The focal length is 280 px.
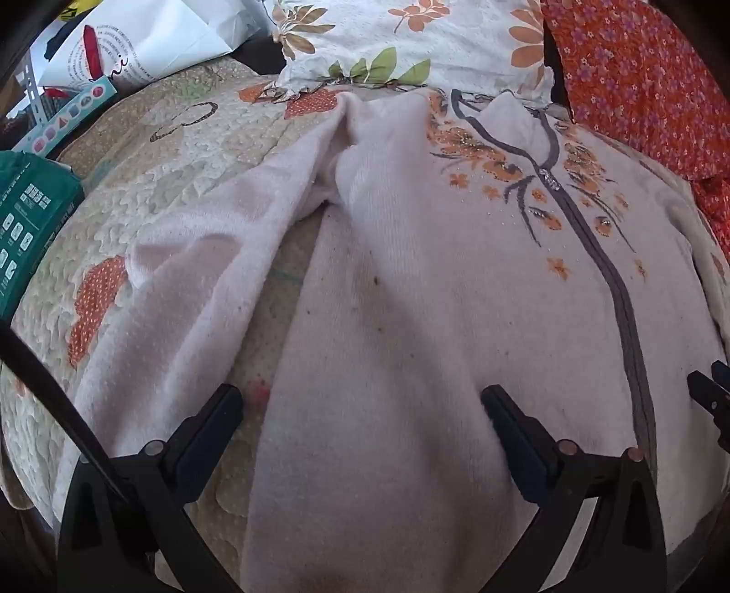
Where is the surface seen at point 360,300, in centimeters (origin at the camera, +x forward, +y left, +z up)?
(12.9, 0.0, 0.2)

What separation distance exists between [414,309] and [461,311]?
0.026 meters

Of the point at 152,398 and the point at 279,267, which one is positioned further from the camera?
the point at 279,267

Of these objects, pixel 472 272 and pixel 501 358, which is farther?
pixel 472 272

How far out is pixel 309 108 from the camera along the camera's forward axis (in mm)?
258

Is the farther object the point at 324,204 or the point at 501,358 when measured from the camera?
the point at 324,204

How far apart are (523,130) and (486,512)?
0.315m

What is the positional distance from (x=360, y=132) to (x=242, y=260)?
0.135 metres

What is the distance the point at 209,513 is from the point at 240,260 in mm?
111

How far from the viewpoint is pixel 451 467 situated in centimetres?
8.5

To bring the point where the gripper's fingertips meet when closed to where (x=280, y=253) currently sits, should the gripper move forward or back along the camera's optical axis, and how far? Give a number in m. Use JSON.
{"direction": "forward", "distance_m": 0.023}

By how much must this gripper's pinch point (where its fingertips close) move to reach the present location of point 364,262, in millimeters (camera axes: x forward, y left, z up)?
(12, -2, 56)

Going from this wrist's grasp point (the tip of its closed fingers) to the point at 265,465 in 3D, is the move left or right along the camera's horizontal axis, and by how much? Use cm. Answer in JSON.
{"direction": "left", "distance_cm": 3.5}

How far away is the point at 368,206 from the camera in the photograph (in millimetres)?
130

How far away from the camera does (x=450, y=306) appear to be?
125 mm

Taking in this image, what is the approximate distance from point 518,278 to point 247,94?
0.416 m

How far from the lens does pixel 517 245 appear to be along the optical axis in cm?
14.4

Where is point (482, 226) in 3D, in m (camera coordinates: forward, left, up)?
(0.156, -0.074, 0.048)

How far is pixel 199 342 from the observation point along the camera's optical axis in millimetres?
98

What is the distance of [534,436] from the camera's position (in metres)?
0.070

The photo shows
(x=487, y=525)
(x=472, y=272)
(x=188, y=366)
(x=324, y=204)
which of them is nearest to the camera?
(x=487, y=525)

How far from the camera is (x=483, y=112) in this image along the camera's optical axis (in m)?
0.223

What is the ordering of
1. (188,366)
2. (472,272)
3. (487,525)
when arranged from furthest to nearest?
(472,272)
(188,366)
(487,525)

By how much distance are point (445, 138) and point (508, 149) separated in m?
0.060

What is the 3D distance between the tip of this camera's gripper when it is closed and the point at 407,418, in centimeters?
3.8

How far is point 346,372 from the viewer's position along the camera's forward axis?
0.358 ft

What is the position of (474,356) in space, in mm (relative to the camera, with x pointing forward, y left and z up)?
(114, -49, -22)
